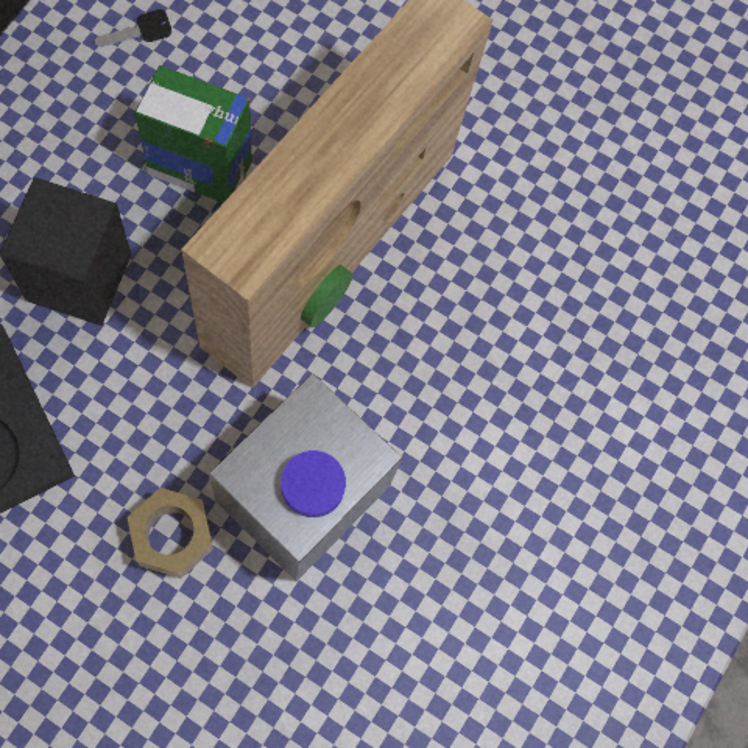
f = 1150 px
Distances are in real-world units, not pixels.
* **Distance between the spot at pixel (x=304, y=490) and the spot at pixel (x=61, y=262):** 17 cm
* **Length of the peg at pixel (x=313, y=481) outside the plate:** 1 cm
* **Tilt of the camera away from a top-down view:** 18°
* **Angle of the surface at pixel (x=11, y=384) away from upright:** 90°
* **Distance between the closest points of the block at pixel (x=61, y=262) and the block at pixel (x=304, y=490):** 11 cm
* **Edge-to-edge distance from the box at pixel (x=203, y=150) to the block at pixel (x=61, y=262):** 5 cm
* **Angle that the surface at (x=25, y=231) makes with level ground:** 0°
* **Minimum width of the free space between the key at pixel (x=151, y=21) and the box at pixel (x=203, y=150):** 6 cm
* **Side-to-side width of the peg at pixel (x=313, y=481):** 3 cm
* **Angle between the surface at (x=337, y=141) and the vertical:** 90°
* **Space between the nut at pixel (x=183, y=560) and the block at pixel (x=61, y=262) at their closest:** 10 cm
